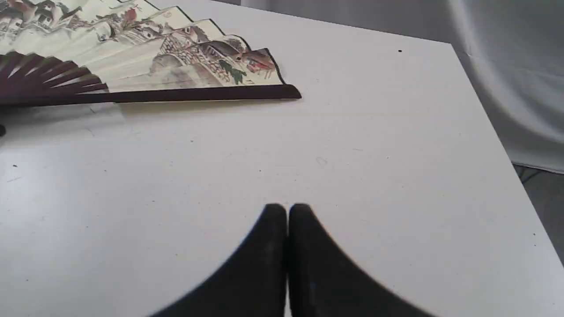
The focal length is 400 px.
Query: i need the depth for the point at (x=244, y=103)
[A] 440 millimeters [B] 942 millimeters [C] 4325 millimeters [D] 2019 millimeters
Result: [A] 440 millimeters
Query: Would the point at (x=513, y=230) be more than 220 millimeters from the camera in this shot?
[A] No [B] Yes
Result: [B] Yes
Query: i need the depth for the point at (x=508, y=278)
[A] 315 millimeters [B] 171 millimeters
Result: [A] 315 millimeters
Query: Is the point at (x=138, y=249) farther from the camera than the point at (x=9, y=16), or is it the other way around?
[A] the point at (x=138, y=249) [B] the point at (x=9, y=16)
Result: [B] the point at (x=9, y=16)
